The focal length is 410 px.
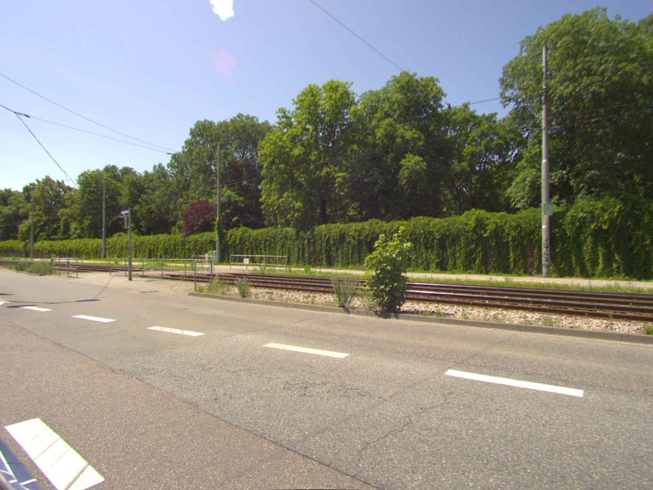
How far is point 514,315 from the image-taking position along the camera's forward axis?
869 centimetres

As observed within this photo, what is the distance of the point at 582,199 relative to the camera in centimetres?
1997

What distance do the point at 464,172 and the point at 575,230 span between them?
2322cm

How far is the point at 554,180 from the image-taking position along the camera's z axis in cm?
2072

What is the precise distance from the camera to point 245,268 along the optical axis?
31.9 meters

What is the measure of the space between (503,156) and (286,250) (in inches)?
970

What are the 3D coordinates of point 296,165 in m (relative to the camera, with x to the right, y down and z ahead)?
(-2.36, -6.01, 31.39)

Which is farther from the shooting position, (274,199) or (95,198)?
(95,198)

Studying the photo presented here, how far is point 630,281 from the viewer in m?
16.5

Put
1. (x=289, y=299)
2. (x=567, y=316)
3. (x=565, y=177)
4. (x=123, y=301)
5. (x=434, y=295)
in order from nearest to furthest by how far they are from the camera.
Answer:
(x=567, y=316)
(x=289, y=299)
(x=123, y=301)
(x=434, y=295)
(x=565, y=177)

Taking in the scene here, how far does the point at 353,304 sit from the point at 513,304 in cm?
486

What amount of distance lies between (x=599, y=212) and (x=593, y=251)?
1783 mm

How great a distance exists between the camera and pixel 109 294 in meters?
14.5

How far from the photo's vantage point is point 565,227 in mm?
18844

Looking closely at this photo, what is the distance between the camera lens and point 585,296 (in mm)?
13316

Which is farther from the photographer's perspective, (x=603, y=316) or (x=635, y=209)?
(x=635, y=209)

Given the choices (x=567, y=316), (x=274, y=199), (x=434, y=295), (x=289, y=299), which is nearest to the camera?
(x=567, y=316)

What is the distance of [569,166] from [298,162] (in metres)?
18.0

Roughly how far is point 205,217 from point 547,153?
29958 mm

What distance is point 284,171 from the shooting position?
3165 cm

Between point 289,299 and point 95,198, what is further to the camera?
point 95,198

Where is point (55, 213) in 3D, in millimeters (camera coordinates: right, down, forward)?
(-51071, -5738, 75533)

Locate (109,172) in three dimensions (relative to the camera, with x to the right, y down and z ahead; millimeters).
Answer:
(-37239, -11980, 68988)
